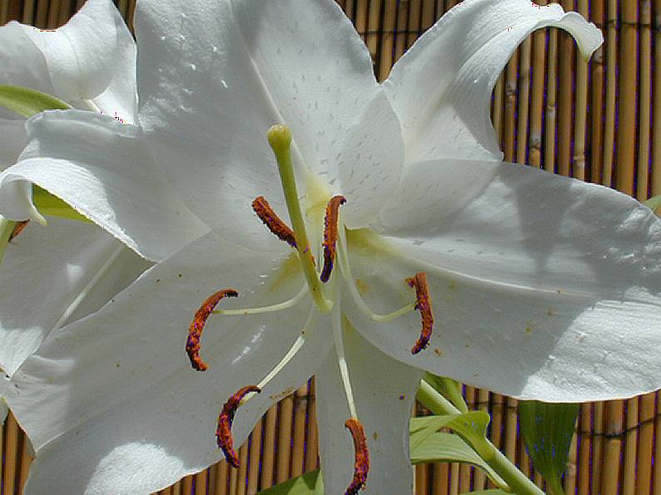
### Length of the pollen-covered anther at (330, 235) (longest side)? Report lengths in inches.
1.0 inches end to end.

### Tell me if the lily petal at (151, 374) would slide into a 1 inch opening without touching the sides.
No

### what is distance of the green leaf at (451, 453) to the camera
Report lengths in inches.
Looks like 20.8 inches.

